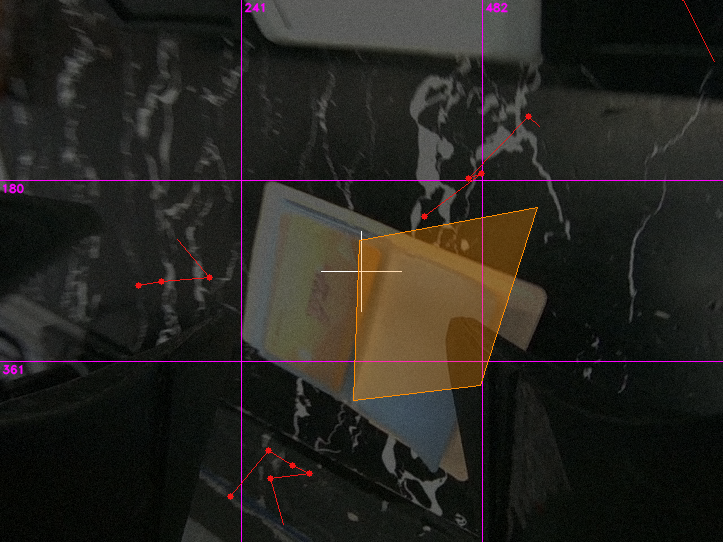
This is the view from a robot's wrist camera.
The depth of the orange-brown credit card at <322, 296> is 23.5 cm.
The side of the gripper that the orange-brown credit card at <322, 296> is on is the left.
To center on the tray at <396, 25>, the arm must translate right.
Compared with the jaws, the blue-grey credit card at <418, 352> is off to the right.
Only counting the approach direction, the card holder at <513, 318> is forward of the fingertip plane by 2.3 cm.
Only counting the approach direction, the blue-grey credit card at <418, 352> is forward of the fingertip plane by 2.4 cm.
